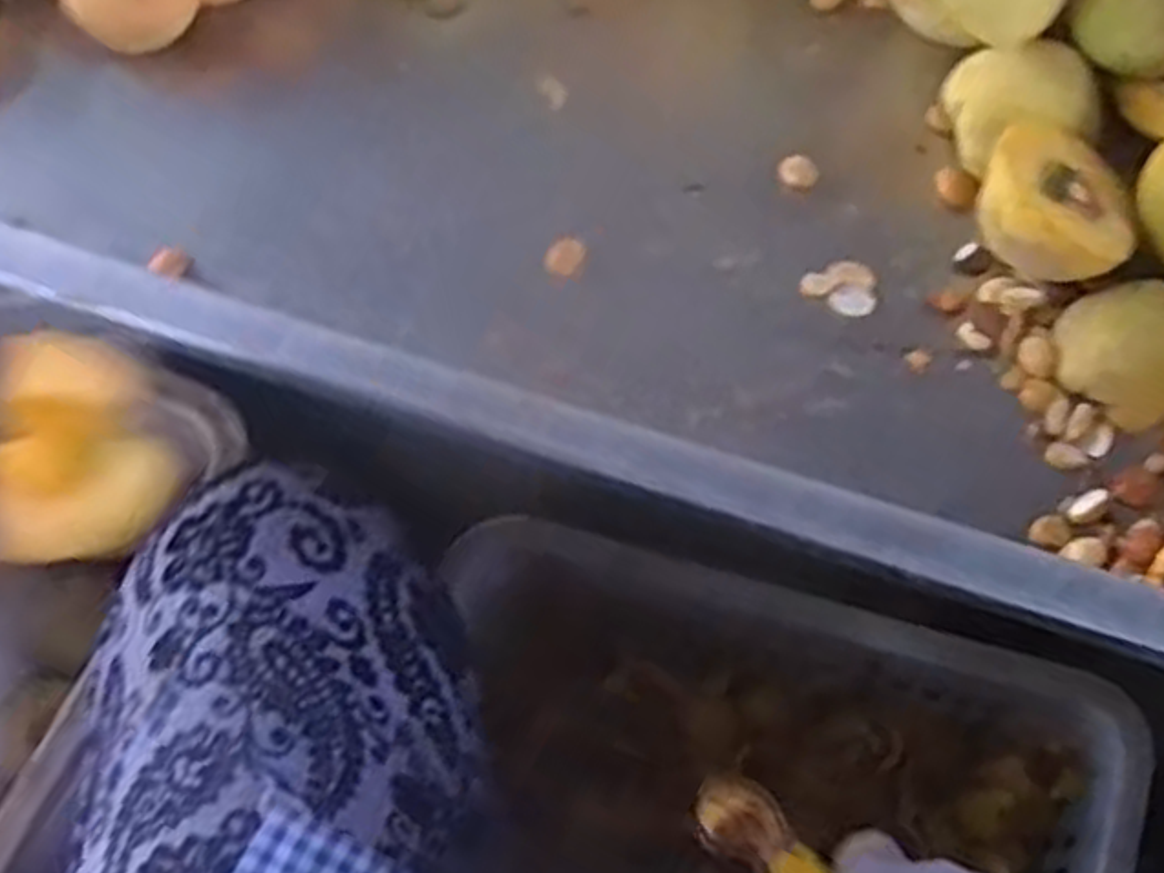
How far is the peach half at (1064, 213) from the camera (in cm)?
47.2
